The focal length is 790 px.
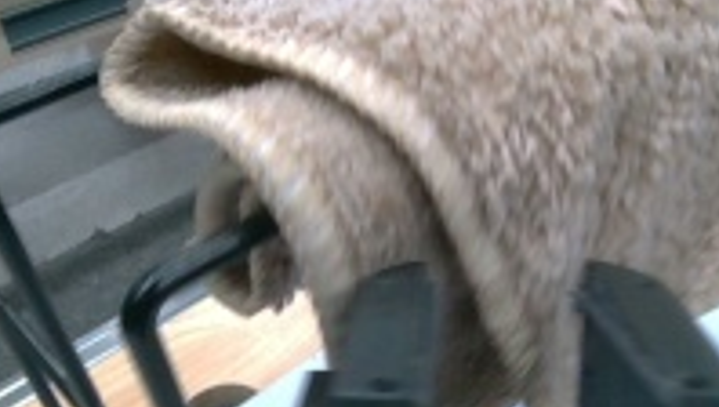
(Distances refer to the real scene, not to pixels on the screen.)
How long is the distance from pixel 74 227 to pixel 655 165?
148.1 cm

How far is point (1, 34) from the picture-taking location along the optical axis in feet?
4.259

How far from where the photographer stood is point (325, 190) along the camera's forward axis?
8.5cm

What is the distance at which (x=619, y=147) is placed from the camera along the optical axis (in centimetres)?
13.0

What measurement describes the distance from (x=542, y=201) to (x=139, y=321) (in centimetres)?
6.0

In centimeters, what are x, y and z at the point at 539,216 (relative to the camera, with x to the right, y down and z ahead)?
(2.7, 0.2, 11.4)

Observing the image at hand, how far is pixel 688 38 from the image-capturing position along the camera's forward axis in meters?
0.135

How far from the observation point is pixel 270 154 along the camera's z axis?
8.5cm

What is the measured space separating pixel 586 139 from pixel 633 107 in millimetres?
14

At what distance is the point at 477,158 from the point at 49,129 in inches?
70.75

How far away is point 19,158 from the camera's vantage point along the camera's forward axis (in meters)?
1.679

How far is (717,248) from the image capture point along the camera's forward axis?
155mm

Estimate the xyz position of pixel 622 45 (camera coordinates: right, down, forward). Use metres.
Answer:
(0.043, -0.026, 0.127)

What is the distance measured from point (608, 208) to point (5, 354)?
51.46 inches

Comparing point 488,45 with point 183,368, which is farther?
point 183,368

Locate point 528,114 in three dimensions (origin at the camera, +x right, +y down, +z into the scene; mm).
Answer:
(26, -13, 120)

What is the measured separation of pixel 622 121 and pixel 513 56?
0.023 metres

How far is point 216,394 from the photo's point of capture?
1.388 feet

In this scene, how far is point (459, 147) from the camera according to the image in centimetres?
10.6
